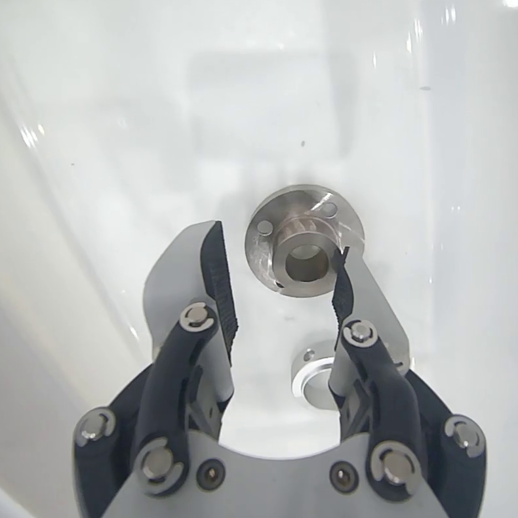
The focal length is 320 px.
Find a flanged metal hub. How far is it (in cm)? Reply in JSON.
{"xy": [298, 229], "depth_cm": 13.2}
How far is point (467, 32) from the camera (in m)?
0.12
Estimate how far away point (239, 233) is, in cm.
15.4
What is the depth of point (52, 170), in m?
0.14
